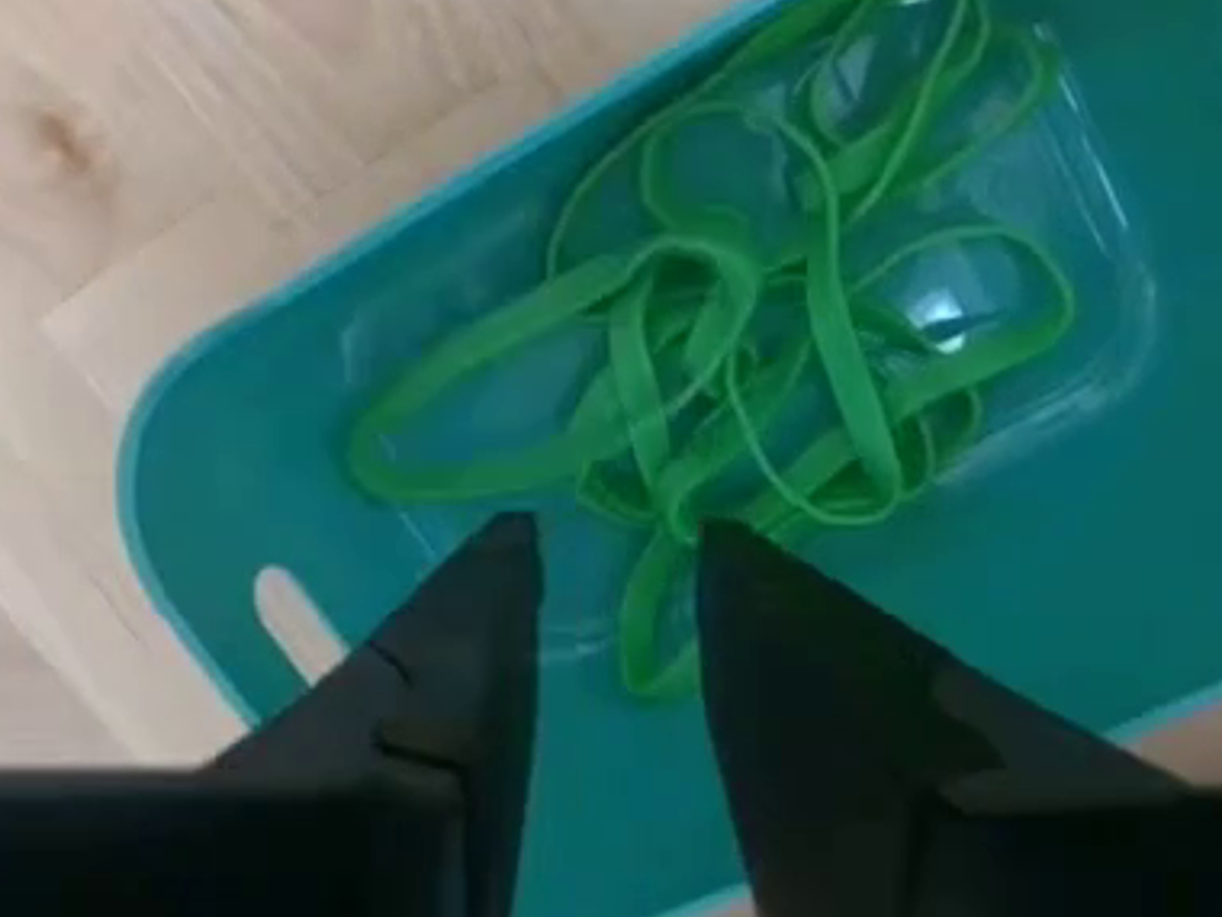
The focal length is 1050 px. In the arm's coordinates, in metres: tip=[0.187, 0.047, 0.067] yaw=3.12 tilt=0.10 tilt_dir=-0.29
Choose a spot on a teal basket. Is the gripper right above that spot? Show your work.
Teal basket: pixel (1168, 487)
Going straight down, the gripper lands at: (628, 371)
Gap right in the image ≈ 0.080 m
Gap up in the image ≈ -0.013 m
Image right, in the arm's axes = (cos(yaw), sin(yaw)) = (cos(3.12), sin(3.12)) = (-1.000, 0.022)
Image up, in the arm's axes = (-sin(yaw), cos(yaw)) = (-0.022, -1.000)
Move = gap right * image right + gap up * image up = 0.080 * (-1.000, 0.022) + (-0.013) * (-0.022, -1.000) = (-0.080, 0.015) m
Goal = tip + move = (0.187, 0.047) + (-0.080, 0.015) = (0.107, 0.062) m
Length of the move = sqrt((-0.080)^2 + 0.015^2) = 0.081 m
Lined up (within 0.02 m)? 0.081 >= 0.02, so no
